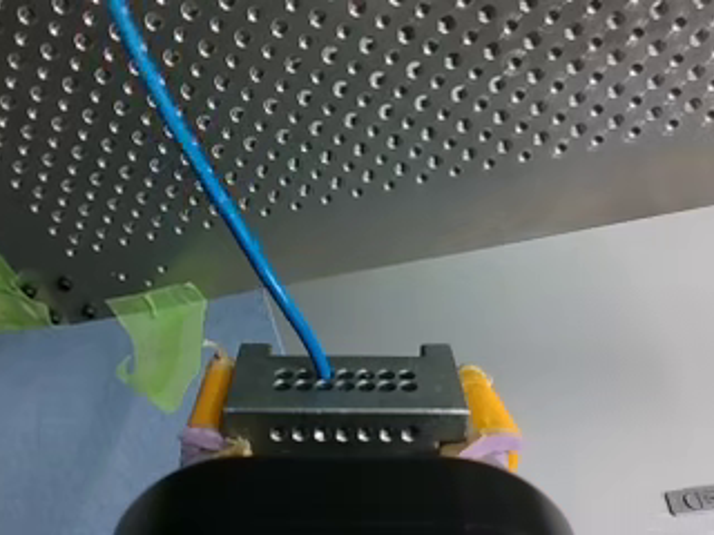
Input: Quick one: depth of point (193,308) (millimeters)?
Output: 487 millimeters
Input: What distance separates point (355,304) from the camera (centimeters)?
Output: 64.5 centimeters
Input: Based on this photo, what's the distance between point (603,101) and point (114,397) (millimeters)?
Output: 519 millimeters
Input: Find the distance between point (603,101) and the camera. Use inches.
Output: 14.6 inches
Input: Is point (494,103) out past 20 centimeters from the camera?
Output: yep
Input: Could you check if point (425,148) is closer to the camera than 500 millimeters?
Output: yep
